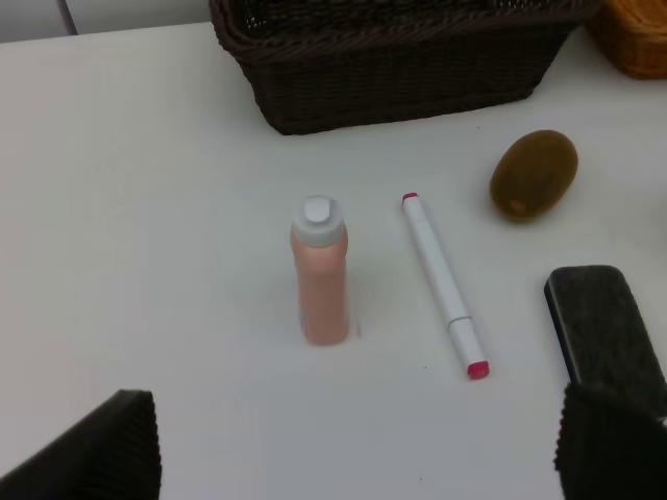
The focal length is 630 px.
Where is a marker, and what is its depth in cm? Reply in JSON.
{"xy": [443, 280], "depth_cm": 44.4}
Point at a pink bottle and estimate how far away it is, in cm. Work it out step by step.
Location: (319, 274)
Endpoints: (296, 271), (346, 270)
Apparent size = sqrt((346 - 296)^2 + (271 - 270)^2) = 50 px
True size: about 3.0 cm
Distance = focal length * true size / apparent size = 630 * 3.0 / 50 = 37.8 cm
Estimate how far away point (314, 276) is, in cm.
36.8
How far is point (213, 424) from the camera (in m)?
0.401
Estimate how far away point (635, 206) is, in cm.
50.6
